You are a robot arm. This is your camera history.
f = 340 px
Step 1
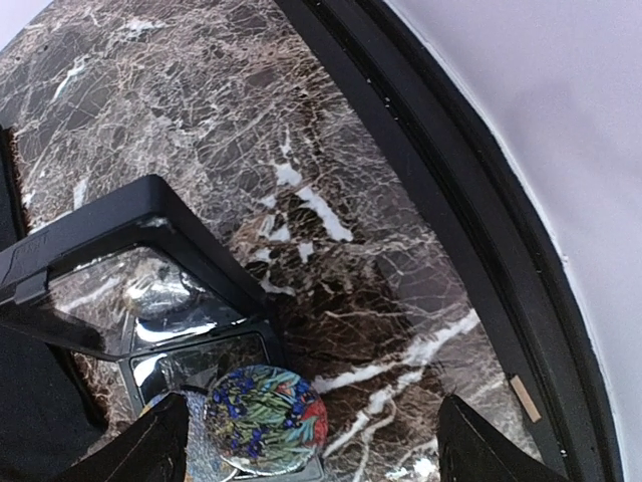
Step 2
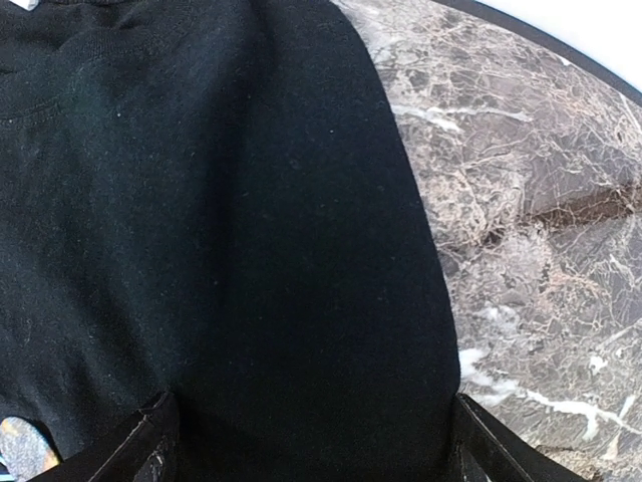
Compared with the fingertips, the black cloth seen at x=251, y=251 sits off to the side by 2 centimetres to the left.
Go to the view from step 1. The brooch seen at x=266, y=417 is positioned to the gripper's left.
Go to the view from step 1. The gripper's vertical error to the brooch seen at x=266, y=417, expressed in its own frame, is 1 centimetre down.
